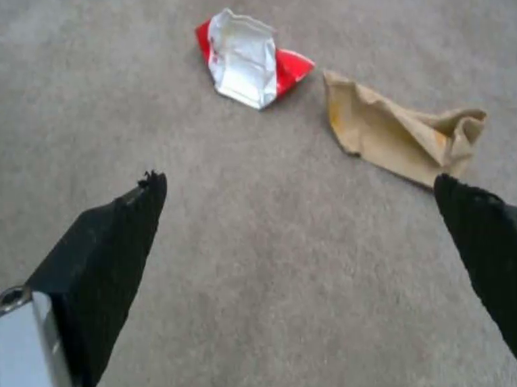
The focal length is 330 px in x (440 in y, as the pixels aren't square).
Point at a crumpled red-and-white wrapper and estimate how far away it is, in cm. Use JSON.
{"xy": [247, 61], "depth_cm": 40.5}
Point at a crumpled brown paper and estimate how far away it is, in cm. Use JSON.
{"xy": [403, 132], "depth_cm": 37.2}
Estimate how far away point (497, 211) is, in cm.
9.2
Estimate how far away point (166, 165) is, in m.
0.355
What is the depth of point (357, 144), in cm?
39.2
